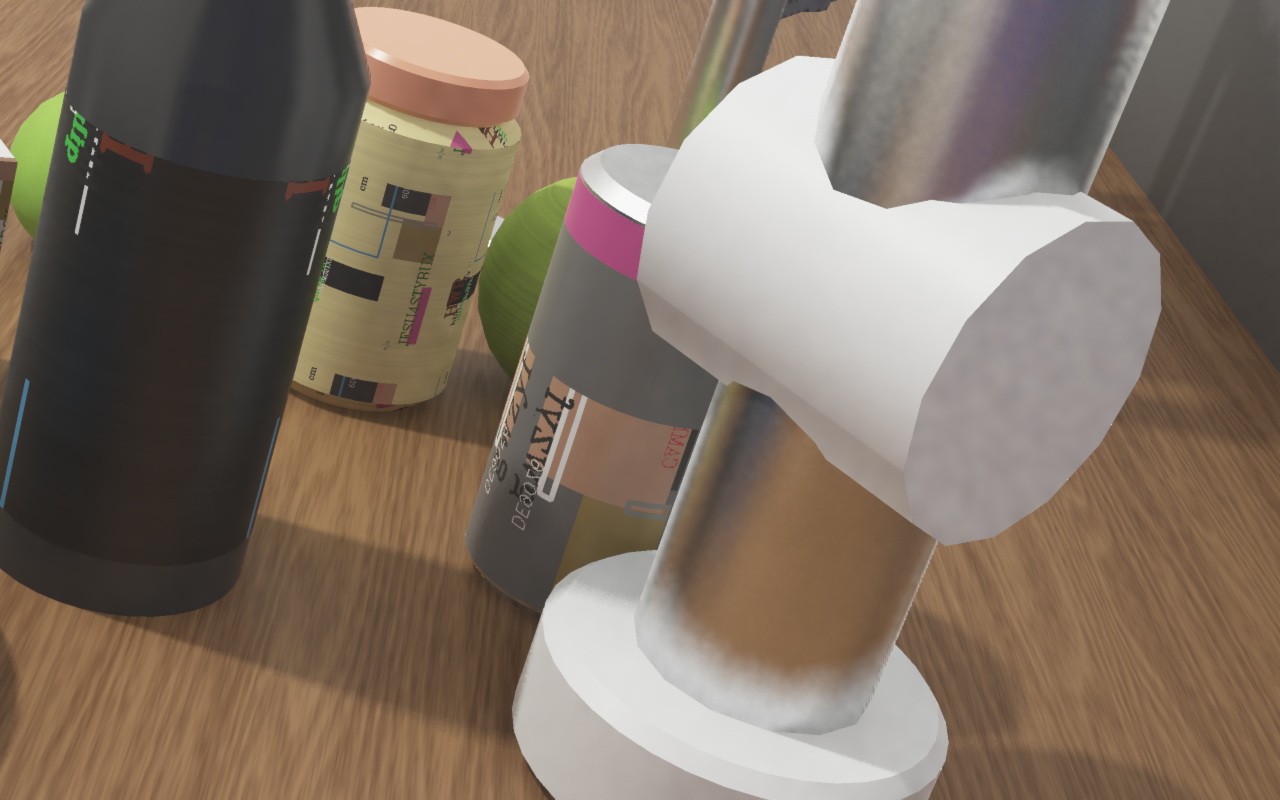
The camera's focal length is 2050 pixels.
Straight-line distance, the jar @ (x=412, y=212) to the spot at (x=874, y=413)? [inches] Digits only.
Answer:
8.8
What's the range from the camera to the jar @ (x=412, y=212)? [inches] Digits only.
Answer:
23.9
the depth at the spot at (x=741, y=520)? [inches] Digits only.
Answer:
18.2
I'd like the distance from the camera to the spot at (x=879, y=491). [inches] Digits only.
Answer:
17.2
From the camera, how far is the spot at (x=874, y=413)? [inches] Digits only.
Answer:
16.7
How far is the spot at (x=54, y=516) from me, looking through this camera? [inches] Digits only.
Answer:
19.3
